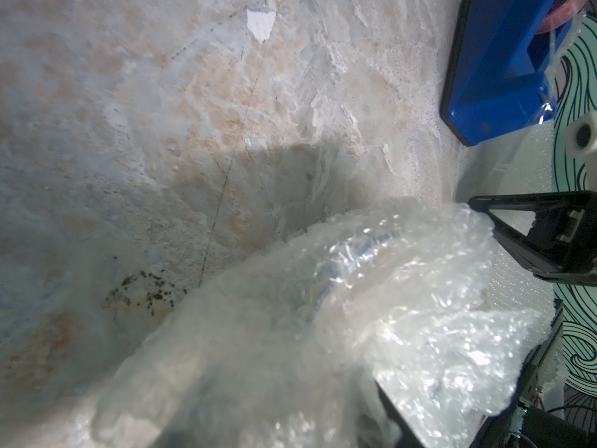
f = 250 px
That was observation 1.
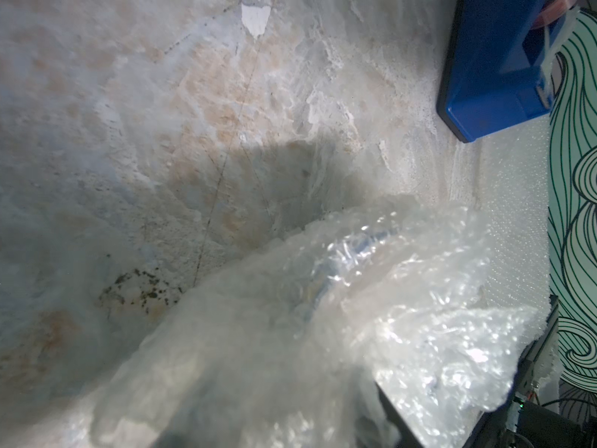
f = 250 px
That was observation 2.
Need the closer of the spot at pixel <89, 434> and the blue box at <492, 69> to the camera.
The closer one is the spot at pixel <89, 434>.
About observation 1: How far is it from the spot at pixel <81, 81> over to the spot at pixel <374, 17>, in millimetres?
Just about 192 millimetres.
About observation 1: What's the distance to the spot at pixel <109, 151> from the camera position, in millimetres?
Estimated at 97 millimetres.
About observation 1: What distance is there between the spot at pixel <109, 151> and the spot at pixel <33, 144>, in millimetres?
It's about 23 millimetres.
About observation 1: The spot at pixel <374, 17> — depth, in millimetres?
I'd say 189 millimetres.
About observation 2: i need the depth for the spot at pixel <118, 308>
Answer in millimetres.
Approximately 99 millimetres.
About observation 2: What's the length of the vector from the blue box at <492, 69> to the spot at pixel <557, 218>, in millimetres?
Best guess: 489 millimetres.
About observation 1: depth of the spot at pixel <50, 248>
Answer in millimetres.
Approximately 87 millimetres.
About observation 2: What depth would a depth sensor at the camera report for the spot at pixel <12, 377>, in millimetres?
Close to 81 millimetres.
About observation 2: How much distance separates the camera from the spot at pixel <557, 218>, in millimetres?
538 millimetres.
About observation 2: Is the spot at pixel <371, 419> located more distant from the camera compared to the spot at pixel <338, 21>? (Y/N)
N
